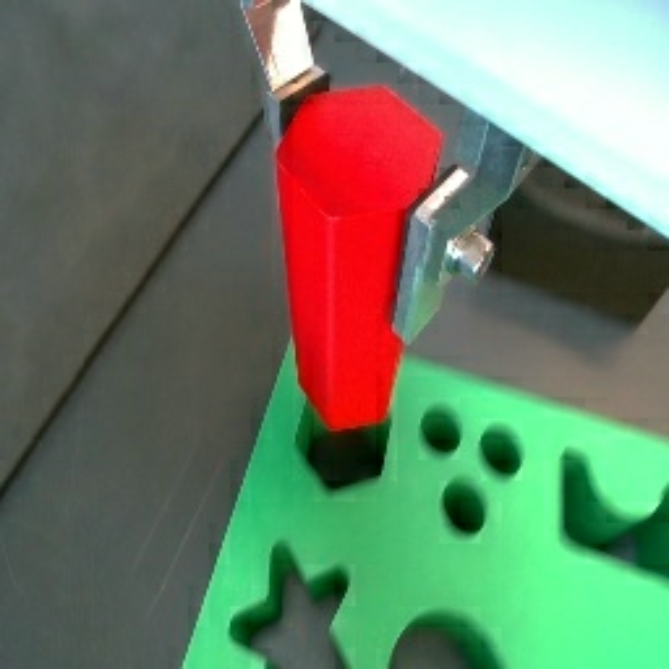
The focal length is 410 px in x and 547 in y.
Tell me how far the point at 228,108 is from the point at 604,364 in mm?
365

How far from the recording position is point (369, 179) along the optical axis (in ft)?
0.383

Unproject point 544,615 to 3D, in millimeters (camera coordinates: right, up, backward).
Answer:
(96, -92, -178)

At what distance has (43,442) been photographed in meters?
0.275

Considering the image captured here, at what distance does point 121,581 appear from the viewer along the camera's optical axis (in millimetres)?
236

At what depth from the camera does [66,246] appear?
0.292 m

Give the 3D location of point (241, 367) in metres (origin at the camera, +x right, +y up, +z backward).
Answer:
(-0.061, -0.016, -0.296)

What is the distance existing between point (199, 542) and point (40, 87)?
0.843ft

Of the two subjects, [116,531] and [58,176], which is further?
[58,176]

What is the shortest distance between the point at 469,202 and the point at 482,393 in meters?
0.136

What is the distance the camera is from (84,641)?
0.223 meters

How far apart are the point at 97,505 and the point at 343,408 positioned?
181 millimetres

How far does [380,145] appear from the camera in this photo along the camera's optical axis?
0.123m

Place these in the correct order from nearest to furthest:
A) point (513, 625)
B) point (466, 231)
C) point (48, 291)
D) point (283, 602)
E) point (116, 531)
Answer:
point (466, 231)
point (513, 625)
point (283, 602)
point (116, 531)
point (48, 291)

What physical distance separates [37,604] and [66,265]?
167 mm

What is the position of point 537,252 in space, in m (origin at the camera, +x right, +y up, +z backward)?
(0.153, 0.047, -0.296)

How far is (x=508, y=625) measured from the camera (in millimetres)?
177

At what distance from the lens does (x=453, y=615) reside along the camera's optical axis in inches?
7.19

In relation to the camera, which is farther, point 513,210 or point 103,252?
point 103,252

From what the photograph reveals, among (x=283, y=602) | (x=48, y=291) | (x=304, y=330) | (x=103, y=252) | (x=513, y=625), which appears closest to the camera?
(x=304, y=330)

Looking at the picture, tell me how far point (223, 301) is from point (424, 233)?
240 mm

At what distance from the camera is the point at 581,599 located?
181mm

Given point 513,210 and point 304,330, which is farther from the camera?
point 513,210
